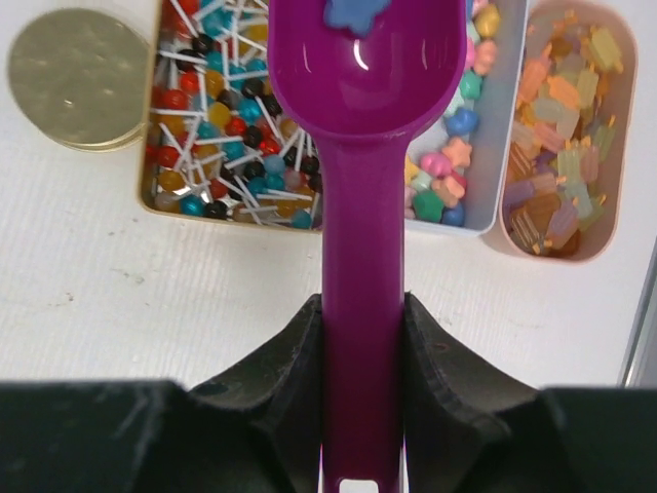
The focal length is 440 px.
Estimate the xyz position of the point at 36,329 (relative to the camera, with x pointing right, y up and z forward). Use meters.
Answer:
(-0.181, -0.052, 0.292)

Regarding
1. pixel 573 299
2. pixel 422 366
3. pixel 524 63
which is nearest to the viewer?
pixel 422 366

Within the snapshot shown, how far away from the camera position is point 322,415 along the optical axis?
116 mm

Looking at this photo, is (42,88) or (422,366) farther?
(42,88)

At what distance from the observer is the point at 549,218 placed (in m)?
0.313

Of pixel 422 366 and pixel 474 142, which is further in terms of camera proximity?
pixel 474 142

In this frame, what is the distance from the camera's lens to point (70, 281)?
0.964ft

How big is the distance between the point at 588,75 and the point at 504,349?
223 mm

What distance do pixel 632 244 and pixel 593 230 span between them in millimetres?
73

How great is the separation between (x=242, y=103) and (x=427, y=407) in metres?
0.257

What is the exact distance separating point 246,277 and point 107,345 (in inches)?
3.84

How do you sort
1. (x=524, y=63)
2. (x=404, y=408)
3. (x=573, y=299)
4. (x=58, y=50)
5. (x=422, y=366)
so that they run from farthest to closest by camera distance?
(x=573, y=299) > (x=524, y=63) > (x=58, y=50) > (x=404, y=408) > (x=422, y=366)

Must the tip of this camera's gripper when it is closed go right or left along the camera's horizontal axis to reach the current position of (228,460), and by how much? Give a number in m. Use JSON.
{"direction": "left", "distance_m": 0.024}

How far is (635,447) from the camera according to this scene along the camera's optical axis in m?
0.029

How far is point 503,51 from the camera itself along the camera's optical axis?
292 mm

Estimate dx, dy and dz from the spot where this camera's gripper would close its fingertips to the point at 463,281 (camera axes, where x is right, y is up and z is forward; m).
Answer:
(0.093, -0.008, 0.188)

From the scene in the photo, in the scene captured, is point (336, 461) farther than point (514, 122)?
No

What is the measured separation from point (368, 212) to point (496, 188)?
7.52 inches

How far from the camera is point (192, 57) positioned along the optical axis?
0.924ft

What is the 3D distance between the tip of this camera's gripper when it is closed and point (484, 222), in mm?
165

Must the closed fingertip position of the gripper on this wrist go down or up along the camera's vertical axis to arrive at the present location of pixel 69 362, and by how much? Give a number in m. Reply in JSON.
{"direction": "down", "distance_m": 0.054}

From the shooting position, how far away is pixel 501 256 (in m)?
0.341

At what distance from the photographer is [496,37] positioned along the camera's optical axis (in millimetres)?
304

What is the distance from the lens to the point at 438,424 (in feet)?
0.210

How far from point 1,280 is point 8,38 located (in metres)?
0.146

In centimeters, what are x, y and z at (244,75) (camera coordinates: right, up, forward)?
(-5.2, 10.9, 28.9)

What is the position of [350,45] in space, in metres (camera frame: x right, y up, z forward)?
(0.007, 0.058, 0.128)
